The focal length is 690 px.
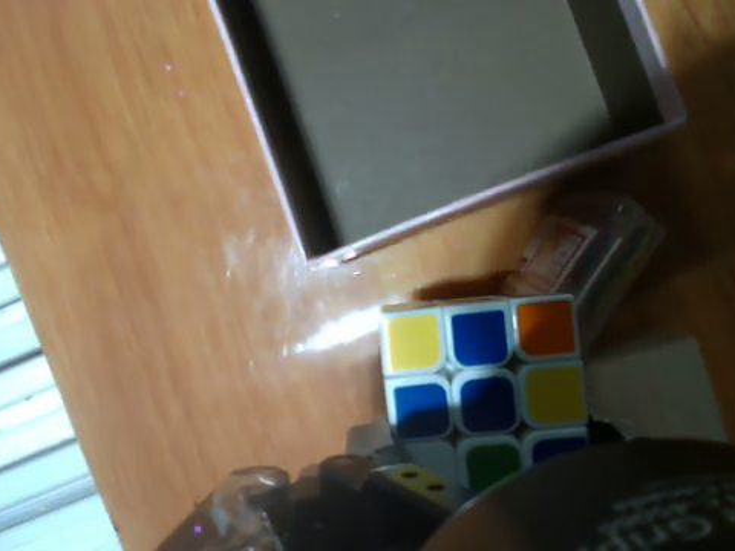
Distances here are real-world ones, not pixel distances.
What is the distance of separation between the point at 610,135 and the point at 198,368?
21.9 centimetres

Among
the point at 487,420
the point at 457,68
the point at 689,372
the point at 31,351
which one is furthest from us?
the point at 31,351

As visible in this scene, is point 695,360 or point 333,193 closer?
point 695,360

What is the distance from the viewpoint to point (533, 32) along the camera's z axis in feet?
1.035

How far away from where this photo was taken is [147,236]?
1.091 ft

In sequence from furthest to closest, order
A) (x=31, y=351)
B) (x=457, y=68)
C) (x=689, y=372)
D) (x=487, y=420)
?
(x=31, y=351)
(x=457, y=68)
(x=689, y=372)
(x=487, y=420)

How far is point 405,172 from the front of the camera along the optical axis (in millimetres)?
320

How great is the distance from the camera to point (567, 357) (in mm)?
165

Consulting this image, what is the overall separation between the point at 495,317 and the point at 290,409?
0.182 metres

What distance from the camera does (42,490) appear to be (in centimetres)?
33.9

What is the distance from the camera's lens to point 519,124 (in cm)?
31.6

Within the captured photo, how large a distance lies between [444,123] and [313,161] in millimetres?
63

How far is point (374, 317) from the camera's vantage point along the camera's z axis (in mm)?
324

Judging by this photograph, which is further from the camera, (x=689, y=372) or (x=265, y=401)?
(x=265, y=401)

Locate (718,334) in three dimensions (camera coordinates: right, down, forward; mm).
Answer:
(157, 26, 311)

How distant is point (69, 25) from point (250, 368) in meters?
0.186

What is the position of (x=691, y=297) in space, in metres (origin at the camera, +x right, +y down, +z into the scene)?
(0.145, 0.010, 0.312)

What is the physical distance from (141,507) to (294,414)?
0.287 ft

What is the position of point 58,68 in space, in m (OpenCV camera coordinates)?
(-0.148, -0.100, 0.335)

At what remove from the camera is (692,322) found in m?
0.312

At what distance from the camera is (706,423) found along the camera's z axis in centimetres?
27.1

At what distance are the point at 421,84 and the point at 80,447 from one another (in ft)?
0.779
